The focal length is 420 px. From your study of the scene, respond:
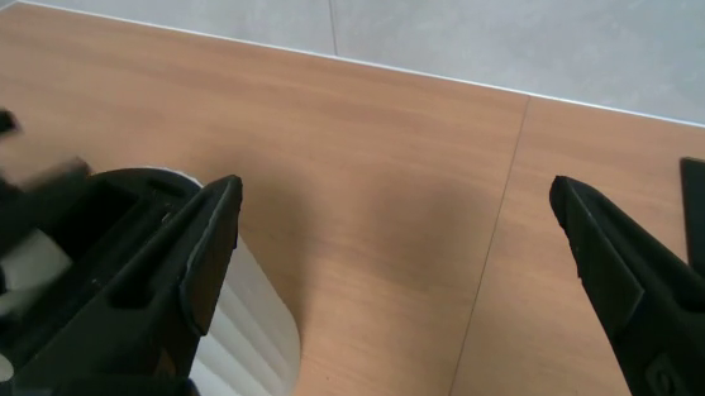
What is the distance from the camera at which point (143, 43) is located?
738 mm

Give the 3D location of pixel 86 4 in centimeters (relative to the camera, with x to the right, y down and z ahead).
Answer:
(-51.6, -37.7, 81.2)

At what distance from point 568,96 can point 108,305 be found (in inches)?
23.77

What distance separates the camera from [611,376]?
342mm

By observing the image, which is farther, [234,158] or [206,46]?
[206,46]

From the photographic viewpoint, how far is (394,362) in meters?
0.365

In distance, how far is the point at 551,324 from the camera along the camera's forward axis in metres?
0.374

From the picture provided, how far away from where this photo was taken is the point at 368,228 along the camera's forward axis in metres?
0.454

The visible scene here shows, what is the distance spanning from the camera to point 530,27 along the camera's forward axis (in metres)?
0.502

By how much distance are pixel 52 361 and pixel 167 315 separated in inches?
0.66

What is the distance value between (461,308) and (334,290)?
124mm

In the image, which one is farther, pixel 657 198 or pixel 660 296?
pixel 657 198

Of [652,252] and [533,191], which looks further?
[533,191]

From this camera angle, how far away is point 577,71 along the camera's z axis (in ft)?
1.705

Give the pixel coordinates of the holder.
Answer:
(249, 337)

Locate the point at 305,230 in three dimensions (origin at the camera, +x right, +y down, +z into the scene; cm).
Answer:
(-5.2, 3.6, 45.8)

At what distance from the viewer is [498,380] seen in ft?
1.144
